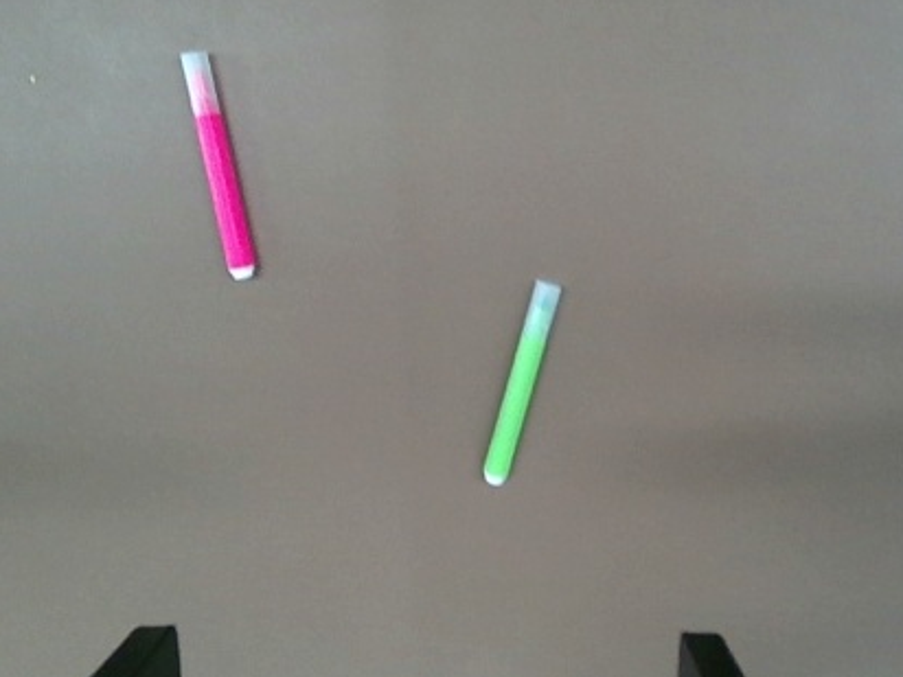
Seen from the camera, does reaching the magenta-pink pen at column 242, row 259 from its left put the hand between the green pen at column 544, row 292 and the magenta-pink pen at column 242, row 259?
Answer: no
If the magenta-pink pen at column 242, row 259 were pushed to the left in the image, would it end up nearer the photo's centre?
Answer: no
